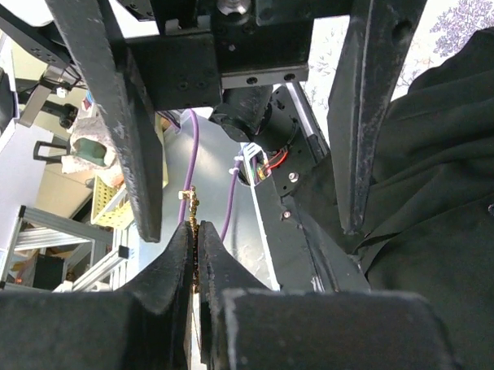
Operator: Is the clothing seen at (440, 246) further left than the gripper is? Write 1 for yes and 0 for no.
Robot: 0
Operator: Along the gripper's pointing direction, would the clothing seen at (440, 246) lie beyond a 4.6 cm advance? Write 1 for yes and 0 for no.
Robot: 1
